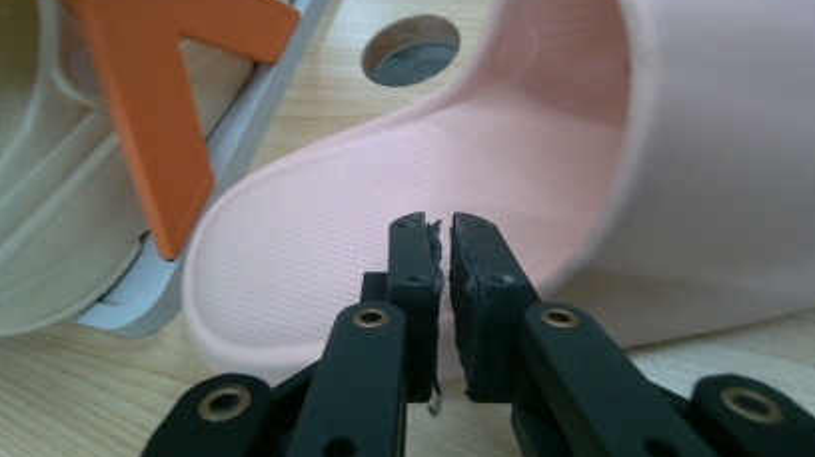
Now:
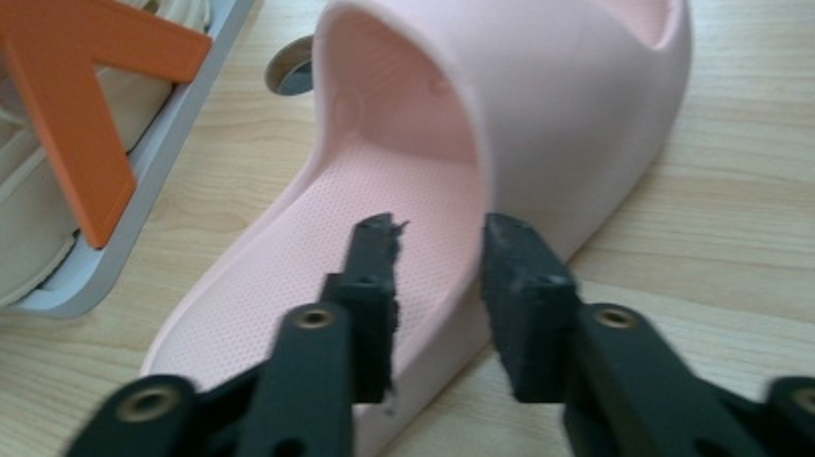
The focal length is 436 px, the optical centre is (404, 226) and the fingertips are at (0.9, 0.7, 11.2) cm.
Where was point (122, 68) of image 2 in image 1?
[206, 43]
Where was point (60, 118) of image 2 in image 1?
[140, 101]
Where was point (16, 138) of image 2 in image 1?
[86, 123]
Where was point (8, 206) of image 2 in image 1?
[73, 205]
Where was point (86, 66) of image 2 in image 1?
[171, 39]
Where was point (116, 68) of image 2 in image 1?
[199, 43]
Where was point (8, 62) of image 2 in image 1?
[85, 30]
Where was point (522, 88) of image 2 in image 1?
out of view
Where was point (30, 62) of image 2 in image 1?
[111, 31]
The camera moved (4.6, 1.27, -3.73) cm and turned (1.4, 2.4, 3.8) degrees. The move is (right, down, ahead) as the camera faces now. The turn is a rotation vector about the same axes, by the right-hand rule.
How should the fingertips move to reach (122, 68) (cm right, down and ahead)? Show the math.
Same point in image 1: (206, 43)
Lens distortion: small
Without the rotation = (206, 43) rotated by (-1.4, -2.4, -3.8) degrees = (174, 66)
Disparity in x = 174 - 122 = 52 px
Pixels from centre = 174 - 404 = -230 px
Depth = (focal length * move right - pixels from centre * move ahead) / disparity = (436 * 4.6 - (-230) * (-3.73)) / 52 = (2005.6 - 857.9) / 52 = 1147.7 / 52 = 22.1 cm
Right of the camera ~ -14.5 cm
Down from the camera ~ -8.1 cm
From the fingertips = (right, down, depth) - fingertips = (-14.5, -8.1, 22.1) - (0.9, 0.7, 11.2) = (-15.4, -8.8, 10.9) cm
Between the fingers? no
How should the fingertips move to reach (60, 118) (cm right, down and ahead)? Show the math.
Same point in image 1: (140, 101)
Lens distortion: small
Without the rotation = (140, 101) rotated by (-1.4, -2.4, -3.8) degrees = (109, 128)
Disparity in x = 109 - 60 = 49 px
Pixels from centre = 109 - 404 = -295 px
Depth = (focal length * move right - pixels from centre * move ahead) / disparity = (436 * 4.6 - (-295) * (-3.73)) / 49 = (2005.6 - 1100.35) / 49 = 905.25 / 49 = 18.5 cm
Right of the camera ~ -14.7 cm
Down from the camera ~ -4.7 cm
From the fingertips = (right, down, depth) - fingertips = (-14.7, -4.7, 18.5) - (0.9, 0.7, 11.2) = (-15.6, -5.4, 7.3) cm
Between the fingers? no
